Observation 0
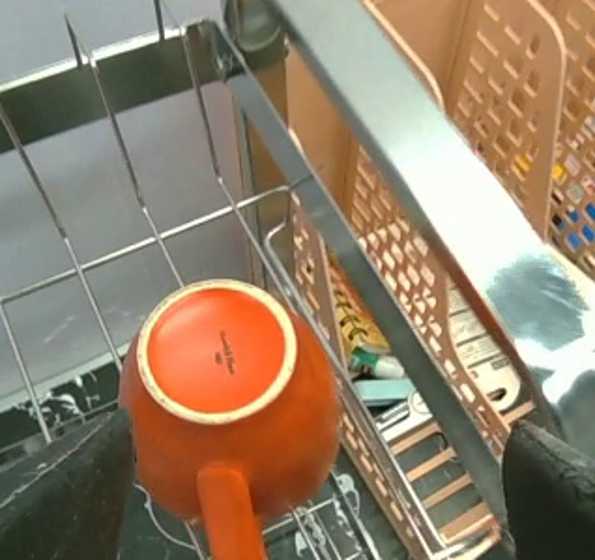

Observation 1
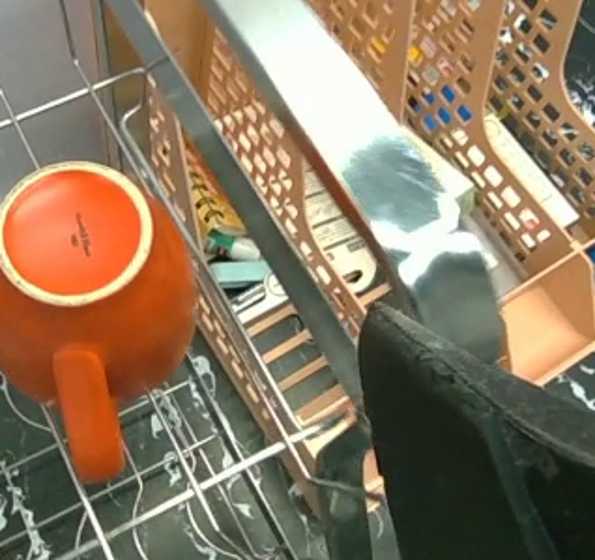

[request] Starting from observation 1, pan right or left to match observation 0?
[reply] Left.
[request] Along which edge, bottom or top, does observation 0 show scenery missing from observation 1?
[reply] Top.
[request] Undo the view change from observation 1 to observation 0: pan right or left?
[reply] Right.
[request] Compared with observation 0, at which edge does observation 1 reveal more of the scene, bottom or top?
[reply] Bottom.
